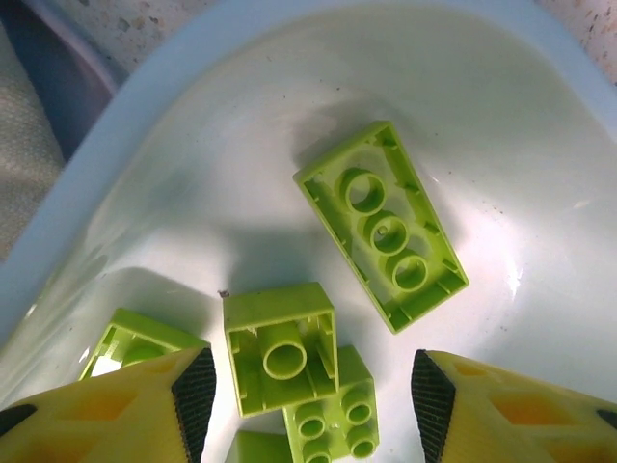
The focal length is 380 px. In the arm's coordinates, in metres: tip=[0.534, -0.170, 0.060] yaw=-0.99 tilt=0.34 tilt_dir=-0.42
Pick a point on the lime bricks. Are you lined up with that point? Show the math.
Lime bricks: pixel (380, 226)
Spot straight below the gripper: (294, 327)
Offset right in the image ≈ 0.030 m
Offset up in the image ≈ 0.027 m
Image right, in the arm's axes = (cos(yaw), sin(yaw)) = (cos(-0.99), sin(-0.99)) = (0.549, -0.836)
Image up, in the arm's axes = (-sin(yaw), cos(yaw)) = (0.836, 0.549)
Move = offset right · image right + offset up · image up = 0.030 · (0.549, -0.836) + 0.027 · (0.836, 0.549) = (0.039, -0.010) m
New position = tip + move = (0.534, -0.170) + (0.039, -0.010) = (0.573, -0.180) m
Distance to move = √(0.039² + (-0.010)²) = 0.040 m
Lined up (within 0.02 m)? 0.040 ≥ 0.02, so no
